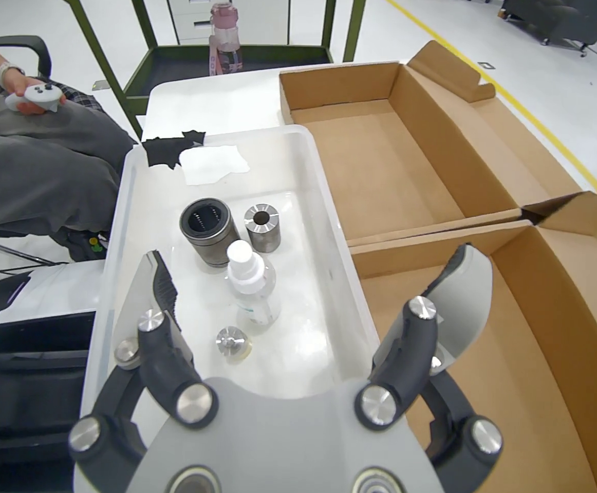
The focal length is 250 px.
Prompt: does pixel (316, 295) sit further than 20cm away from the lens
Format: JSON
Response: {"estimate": true}

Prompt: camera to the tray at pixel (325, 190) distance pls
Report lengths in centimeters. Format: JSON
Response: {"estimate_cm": 22.8}

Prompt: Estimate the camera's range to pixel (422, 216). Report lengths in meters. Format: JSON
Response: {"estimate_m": 0.325}

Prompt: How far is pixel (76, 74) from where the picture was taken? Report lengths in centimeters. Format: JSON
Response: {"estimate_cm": 158.2}

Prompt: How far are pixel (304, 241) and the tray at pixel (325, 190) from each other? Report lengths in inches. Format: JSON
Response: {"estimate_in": 3.8}

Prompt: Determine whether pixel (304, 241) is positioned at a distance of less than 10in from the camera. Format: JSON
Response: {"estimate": false}

